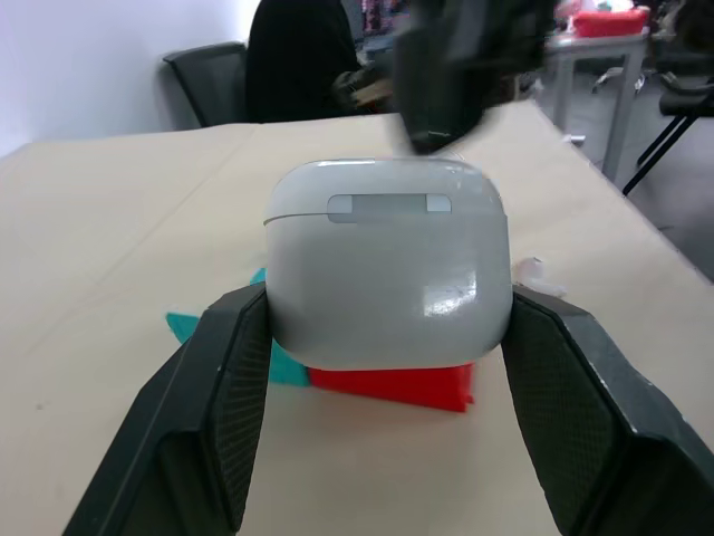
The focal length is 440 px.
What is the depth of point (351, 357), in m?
0.09
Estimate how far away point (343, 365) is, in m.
0.09
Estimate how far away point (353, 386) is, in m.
0.22
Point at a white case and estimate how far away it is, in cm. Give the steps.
Pixel: (385, 274)
Opposite edges: (267, 267), (508, 259)
Size in the image = √((508 − 267)² + (267 − 259)²) = 241 px
Physical size ≈ 5.0 cm
Distance = focal length × physical size ÷ size in the image = 440 × 5.0 ÷ 241 = 9.1 cm
